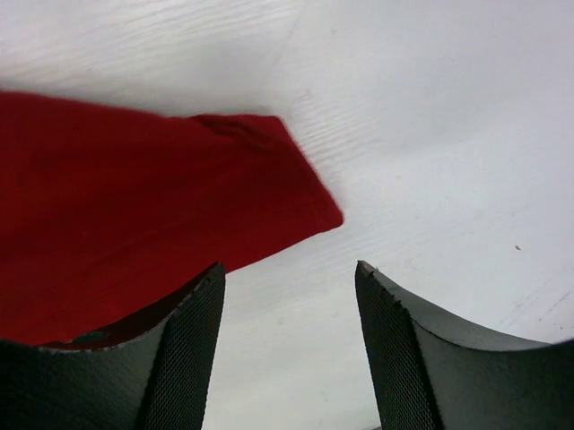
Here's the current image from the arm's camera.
When you look at this picture and think about how far things are from the camera, which would you say is nearer, the spot at column 235, row 184 or the spot at column 309, row 372?
The spot at column 235, row 184.
What's the depth of the spot at column 146, row 28 in this frame?
15.4cm.
Distance between the spot at column 146, row 28 and the spot at column 526, row 312 please
33.2cm.
Distance of the spot at column 287, row 254 relative to the spot at column 413, row 290?
10.1cm.
